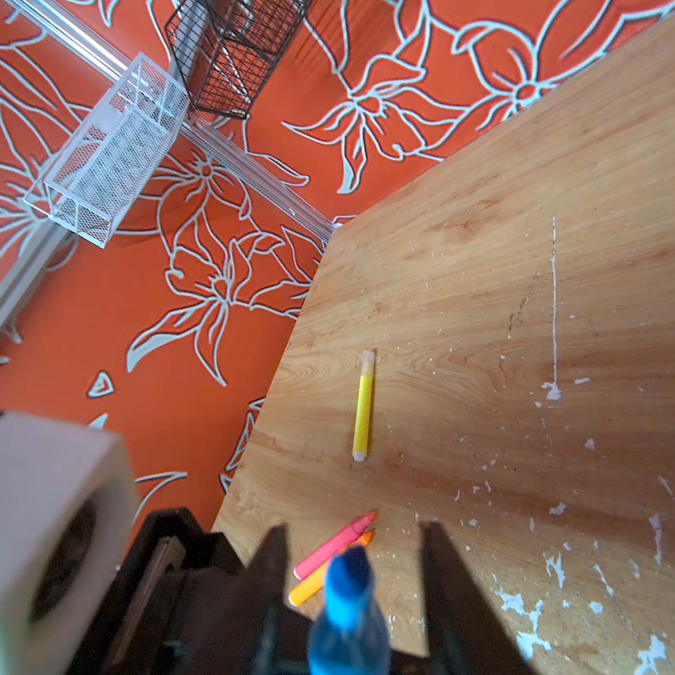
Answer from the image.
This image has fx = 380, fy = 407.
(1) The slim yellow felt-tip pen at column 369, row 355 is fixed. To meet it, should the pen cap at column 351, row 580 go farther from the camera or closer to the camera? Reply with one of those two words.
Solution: farther
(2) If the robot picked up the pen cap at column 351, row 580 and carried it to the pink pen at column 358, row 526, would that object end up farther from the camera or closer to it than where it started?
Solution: farther
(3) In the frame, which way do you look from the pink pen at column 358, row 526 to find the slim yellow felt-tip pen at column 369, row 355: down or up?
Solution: up
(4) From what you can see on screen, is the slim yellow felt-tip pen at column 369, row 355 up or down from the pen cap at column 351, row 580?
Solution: up
